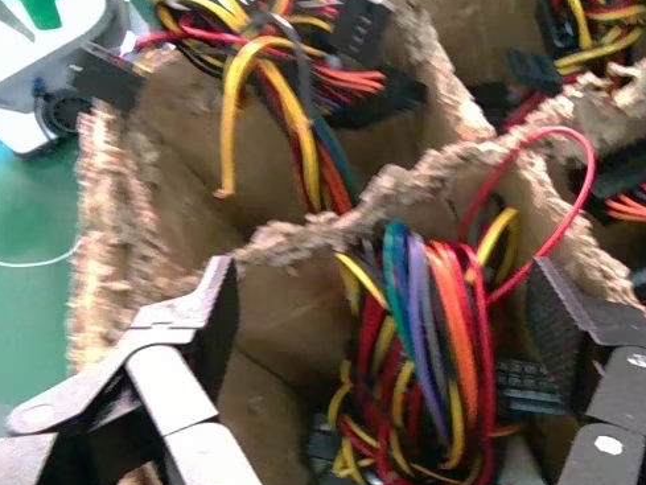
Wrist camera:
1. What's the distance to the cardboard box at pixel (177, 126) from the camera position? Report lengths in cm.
22.6 cm
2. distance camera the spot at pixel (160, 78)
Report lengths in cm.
21.2 cm
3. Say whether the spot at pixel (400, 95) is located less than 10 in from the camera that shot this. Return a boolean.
true
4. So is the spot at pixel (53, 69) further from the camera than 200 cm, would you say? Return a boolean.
false
